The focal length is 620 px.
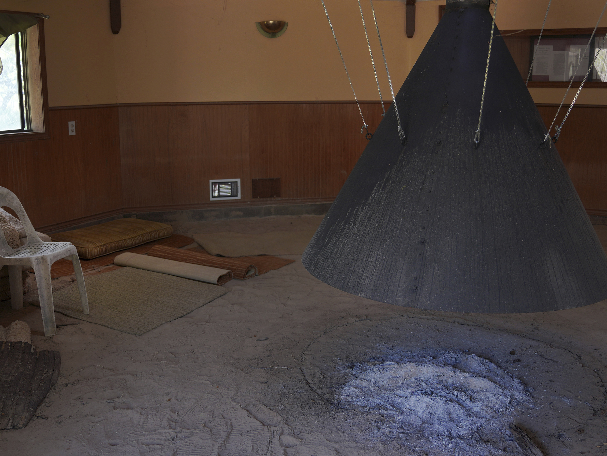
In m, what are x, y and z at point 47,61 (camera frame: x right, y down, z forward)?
(-2.24, -1.45, 5.26)

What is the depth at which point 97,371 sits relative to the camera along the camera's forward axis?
3138mm

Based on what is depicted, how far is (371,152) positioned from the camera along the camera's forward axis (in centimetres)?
257

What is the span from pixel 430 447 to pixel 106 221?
4347 mm

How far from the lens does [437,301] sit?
2120 mm

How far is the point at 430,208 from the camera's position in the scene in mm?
2221

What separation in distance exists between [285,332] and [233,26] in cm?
368

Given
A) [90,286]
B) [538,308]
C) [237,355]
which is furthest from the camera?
[90,286]

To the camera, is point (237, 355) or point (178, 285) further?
point (178, 285)

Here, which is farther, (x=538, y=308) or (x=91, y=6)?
(x=91, y=6)

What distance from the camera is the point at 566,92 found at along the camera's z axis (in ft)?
9.09

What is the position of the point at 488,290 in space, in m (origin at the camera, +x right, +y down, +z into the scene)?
(0.62, 0.21, 2.10)

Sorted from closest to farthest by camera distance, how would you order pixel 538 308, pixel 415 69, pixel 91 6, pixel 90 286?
pixel 538 308
pixel 415 69
pixel 90 286
pixel 91 6

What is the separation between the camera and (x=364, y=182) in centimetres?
249

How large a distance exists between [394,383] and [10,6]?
13.9 feet

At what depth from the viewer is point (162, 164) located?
245 inches

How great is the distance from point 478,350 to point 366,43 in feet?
13.2

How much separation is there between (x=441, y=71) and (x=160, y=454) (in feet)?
6.17

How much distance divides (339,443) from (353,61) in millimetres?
4692

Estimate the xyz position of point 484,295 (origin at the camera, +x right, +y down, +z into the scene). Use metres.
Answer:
(0.60, 0.22, 2.09)

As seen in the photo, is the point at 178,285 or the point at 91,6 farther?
the point at 91,6

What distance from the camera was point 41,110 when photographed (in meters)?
5.27

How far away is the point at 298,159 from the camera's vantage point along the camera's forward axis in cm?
656
